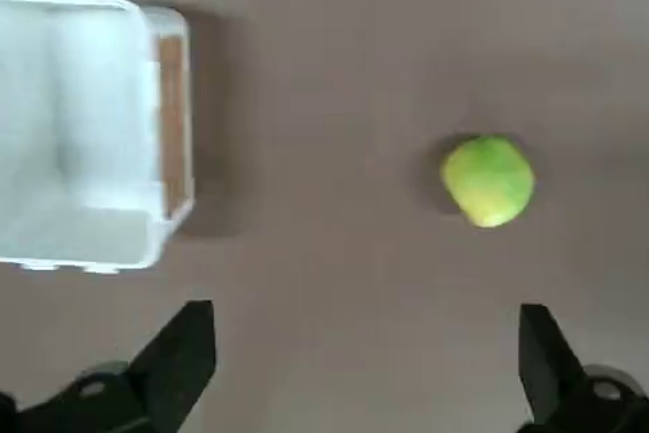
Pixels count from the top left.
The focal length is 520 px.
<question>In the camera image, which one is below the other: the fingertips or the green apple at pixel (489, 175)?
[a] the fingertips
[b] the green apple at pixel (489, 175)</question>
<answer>a</answer>
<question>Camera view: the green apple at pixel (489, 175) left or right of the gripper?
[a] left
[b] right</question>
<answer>b</answer>
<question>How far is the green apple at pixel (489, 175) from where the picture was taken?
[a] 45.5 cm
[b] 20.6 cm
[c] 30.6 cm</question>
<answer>a</answer>
